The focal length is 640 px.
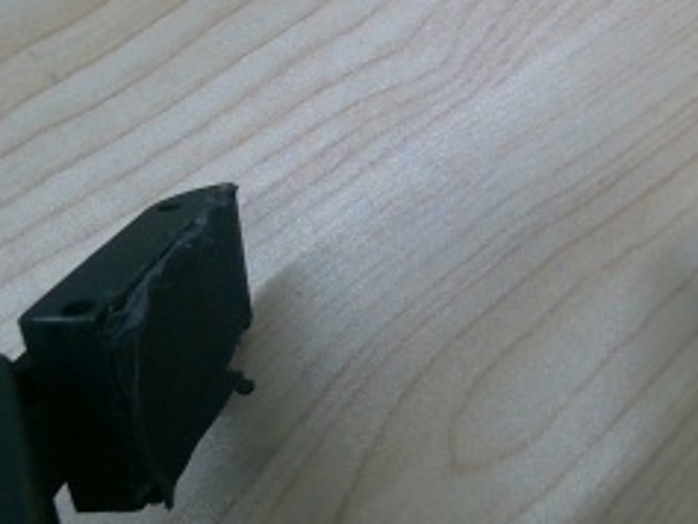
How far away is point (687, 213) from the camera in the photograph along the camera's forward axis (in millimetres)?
101

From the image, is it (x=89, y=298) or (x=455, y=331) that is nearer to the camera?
(x=89, y=298)

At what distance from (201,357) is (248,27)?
0.247 feet

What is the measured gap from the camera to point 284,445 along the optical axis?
9.6 cm

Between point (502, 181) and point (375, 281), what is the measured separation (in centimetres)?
2.8

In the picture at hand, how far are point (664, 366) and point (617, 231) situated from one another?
0.077ft

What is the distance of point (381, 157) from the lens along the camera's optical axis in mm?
113

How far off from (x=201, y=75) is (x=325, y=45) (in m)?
0.024

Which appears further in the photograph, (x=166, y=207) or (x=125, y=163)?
(x=125, y=163)

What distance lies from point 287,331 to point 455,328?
26 mm

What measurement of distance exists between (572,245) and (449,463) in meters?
0.040

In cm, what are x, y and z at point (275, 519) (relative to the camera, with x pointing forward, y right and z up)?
(9.3, -1.0, -3.6)

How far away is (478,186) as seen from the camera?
108 millimetres

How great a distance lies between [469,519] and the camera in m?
0.089

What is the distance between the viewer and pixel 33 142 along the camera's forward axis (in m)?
0.123

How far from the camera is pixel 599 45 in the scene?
0.117 metres

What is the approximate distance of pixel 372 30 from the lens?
12.5 cm

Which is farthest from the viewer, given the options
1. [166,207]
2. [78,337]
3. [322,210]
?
[322,210]

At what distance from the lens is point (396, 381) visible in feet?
0.320

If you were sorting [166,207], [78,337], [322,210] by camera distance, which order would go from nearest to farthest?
[78,337], [166,207], [322,210]

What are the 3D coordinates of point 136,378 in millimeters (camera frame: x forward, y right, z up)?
(67, -20, -11)

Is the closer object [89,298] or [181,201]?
[89,298]

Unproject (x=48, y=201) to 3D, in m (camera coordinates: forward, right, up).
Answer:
(0.118, -0.051, 0.011)
